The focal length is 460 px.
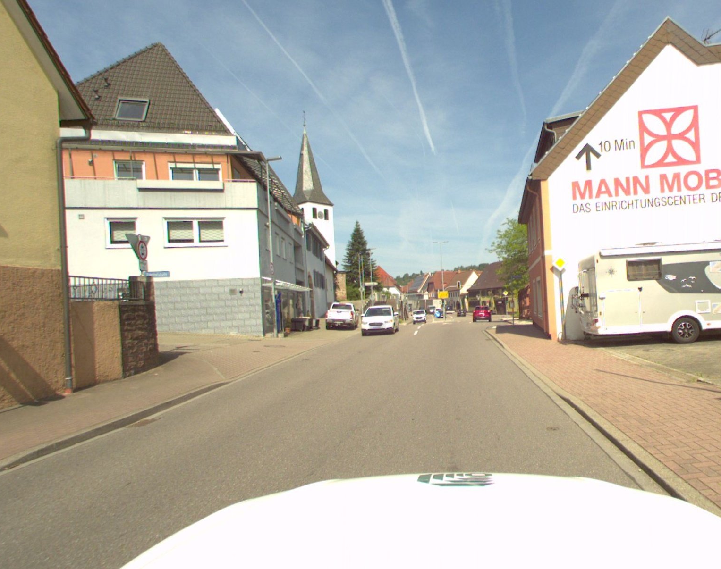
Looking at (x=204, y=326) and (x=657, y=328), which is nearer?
(x=657, y=328)

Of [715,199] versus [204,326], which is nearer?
[715,199]

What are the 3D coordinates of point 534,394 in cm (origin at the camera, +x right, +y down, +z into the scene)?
(286, 176, 700)

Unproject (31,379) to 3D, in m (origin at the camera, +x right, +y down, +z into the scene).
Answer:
(-5.63, 1.68, 9.34)

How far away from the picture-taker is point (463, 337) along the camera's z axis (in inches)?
794

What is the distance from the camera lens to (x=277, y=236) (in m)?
26.3

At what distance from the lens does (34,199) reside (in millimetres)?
9727

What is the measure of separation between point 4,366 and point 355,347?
10203 mm

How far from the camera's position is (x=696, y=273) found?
11.4 metres

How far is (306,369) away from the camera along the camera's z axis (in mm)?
12160

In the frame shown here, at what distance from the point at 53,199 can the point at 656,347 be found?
1398 cm

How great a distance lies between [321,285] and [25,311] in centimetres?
3636

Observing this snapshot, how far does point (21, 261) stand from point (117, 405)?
3107mm

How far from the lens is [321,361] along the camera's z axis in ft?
44.3

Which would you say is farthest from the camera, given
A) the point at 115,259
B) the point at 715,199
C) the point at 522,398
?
the point at 115,259

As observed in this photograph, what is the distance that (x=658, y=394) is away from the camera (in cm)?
558

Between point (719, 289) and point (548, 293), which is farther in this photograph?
point (548, 293)

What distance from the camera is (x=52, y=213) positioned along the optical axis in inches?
399

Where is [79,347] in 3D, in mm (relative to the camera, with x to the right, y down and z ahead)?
(-5452, 1258, 10443)

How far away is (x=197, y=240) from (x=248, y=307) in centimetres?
359

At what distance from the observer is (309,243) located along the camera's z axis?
39.3 meters

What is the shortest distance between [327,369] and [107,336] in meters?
4.72

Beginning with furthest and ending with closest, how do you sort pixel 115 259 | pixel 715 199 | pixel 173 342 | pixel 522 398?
pixel 115 259 > pixel 173 342 > pixel 715 199 > pixel 522 398
